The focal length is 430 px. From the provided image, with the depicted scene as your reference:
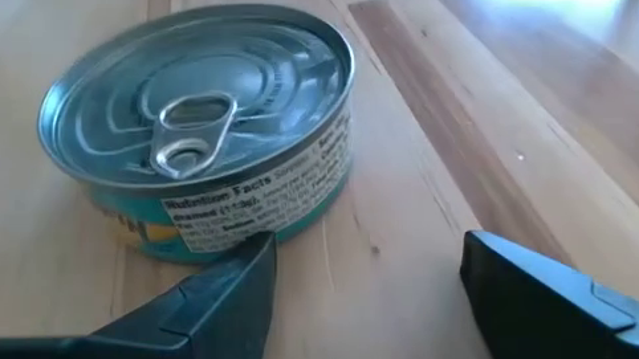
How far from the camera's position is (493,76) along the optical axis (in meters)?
0.158

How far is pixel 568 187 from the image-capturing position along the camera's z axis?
11.9 centimetres

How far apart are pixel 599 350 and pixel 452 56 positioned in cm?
13.5

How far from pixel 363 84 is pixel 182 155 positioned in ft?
0.285

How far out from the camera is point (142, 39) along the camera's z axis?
13.5cm

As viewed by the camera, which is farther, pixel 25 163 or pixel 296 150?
pixel 25 163

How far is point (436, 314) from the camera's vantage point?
0.099 m

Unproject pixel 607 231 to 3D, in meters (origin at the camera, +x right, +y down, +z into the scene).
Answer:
(0.075, 0.013, 0.109)

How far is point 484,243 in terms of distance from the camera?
9.4cm

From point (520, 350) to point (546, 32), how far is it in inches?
5.76

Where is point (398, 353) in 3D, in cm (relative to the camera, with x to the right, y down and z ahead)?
(1.7, 3.8, 9.4)

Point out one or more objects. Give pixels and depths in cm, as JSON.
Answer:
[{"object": "tin", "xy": [202, 107], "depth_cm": 11.1}]

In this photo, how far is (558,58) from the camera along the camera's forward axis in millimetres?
162

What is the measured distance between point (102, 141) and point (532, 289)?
0.328ft

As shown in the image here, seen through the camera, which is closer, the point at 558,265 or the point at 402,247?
the point at 558,265

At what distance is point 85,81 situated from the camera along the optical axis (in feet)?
0.403

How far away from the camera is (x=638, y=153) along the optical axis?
125 millimetres

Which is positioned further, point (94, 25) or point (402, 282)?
point (94, 25)
